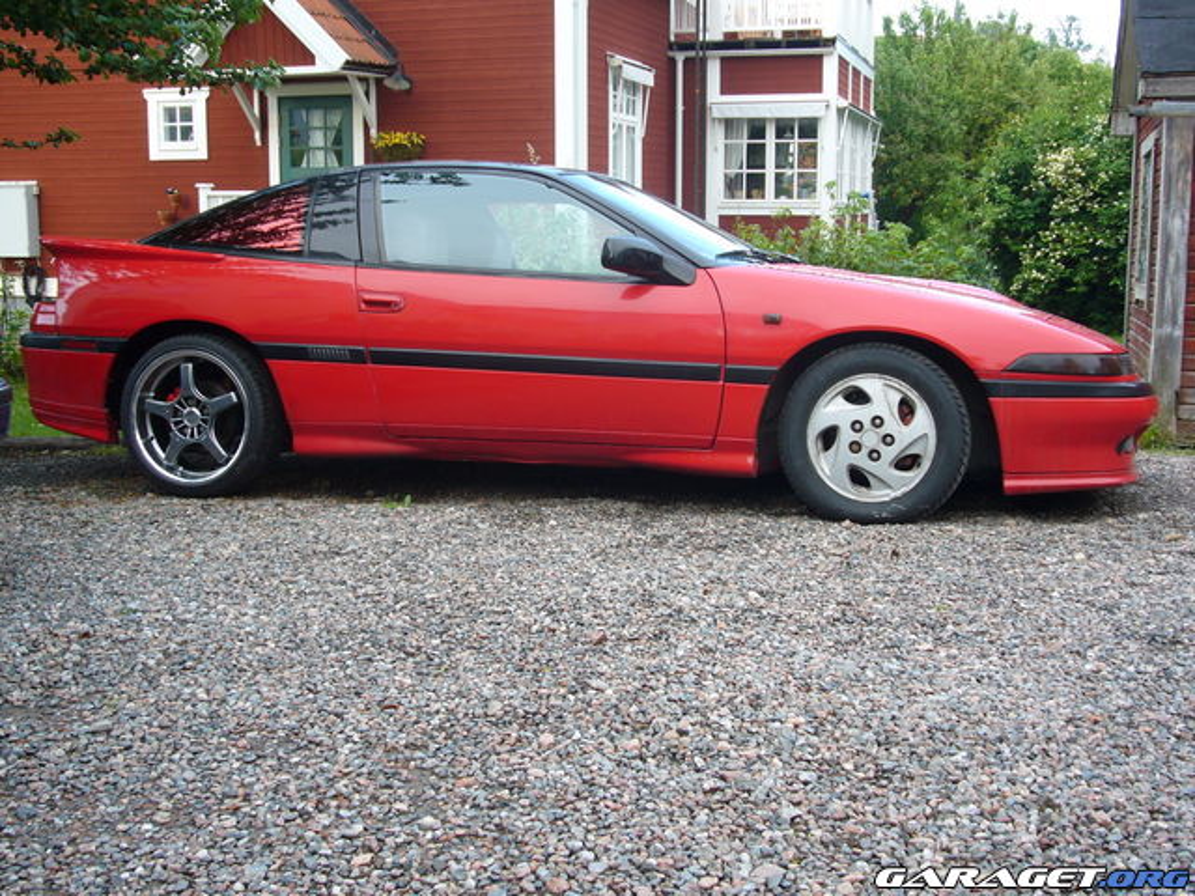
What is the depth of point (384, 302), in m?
5.066
